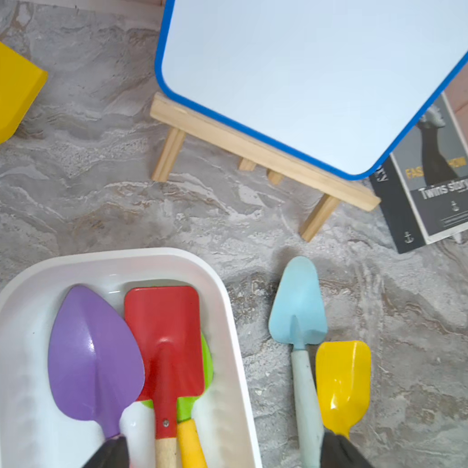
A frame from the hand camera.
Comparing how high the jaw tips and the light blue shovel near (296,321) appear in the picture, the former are lower.
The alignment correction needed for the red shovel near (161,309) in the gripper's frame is 54 millimeters to the left and 56 millimeters down.
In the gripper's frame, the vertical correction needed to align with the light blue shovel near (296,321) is 102 millimeters down.
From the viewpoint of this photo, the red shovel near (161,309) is 265 millimeters away.
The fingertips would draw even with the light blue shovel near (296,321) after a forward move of 210 millimeters.
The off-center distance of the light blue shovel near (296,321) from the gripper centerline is 79 millimeters to the right.
